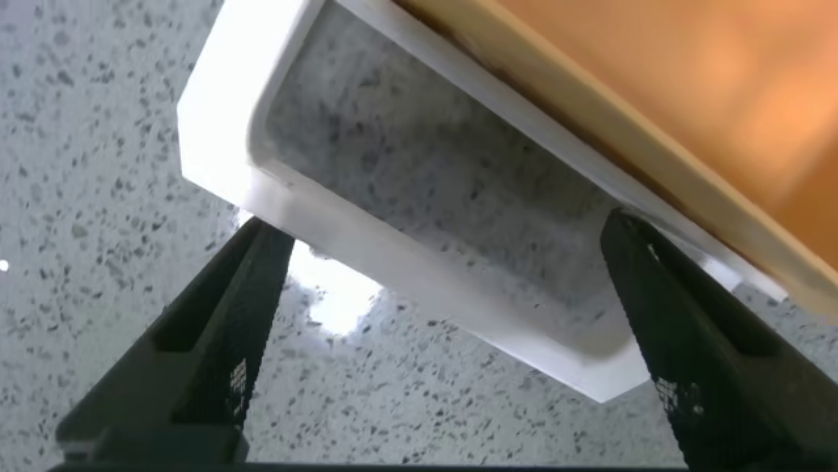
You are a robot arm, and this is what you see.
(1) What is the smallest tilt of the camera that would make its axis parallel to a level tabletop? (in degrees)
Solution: 71
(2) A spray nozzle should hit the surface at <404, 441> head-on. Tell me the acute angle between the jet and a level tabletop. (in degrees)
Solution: 90
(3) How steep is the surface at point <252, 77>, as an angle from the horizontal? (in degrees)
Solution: 6
